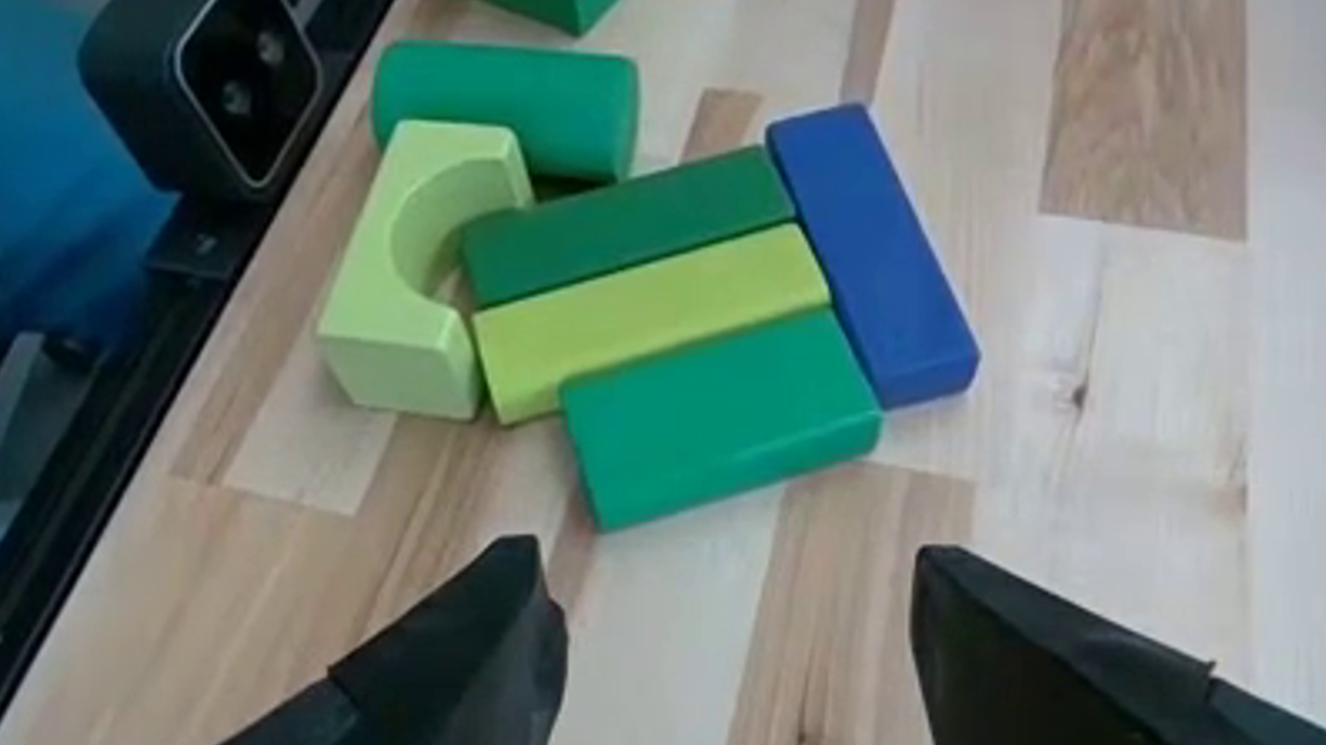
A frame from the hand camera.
Suppose the blue bar block at (900, 312) gets towed away from the green cylinder at (559, 95). Which side of the blue bar block at (900, 312) is at the front, right or left?
a: left
b: right
b

If a cursor moved straight across the picture from right to left, would it pass the blue bar block at (900, 312) before the green cylinder at (559, 95)?
a: no
b: yes
b

